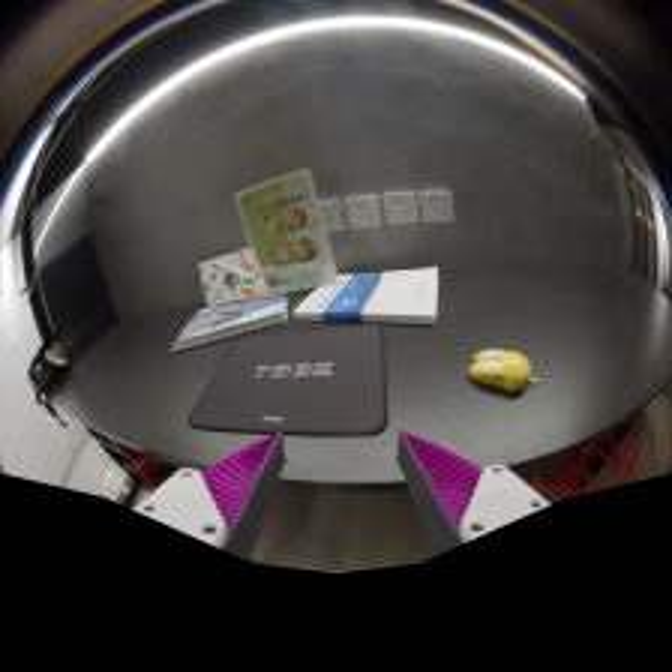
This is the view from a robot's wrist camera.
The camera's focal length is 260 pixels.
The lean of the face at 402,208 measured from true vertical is 2 deg.
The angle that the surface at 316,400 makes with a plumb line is 89 deg.
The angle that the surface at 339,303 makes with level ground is 1 deg.
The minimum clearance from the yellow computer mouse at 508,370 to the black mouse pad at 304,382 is 11.5 cm.
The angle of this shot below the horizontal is 31 deg.
